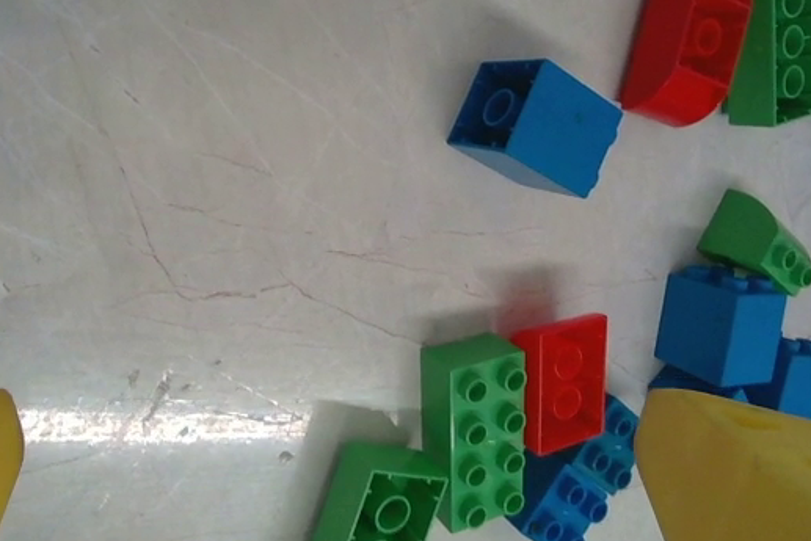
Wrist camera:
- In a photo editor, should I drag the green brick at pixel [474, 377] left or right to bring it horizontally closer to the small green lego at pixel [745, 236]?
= right
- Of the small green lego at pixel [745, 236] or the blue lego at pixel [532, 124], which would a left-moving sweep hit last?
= the blue lego
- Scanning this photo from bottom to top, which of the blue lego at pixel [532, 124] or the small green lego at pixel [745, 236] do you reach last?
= the blue lego
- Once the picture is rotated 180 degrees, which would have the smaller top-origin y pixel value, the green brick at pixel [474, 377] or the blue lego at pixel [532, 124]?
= the green brick
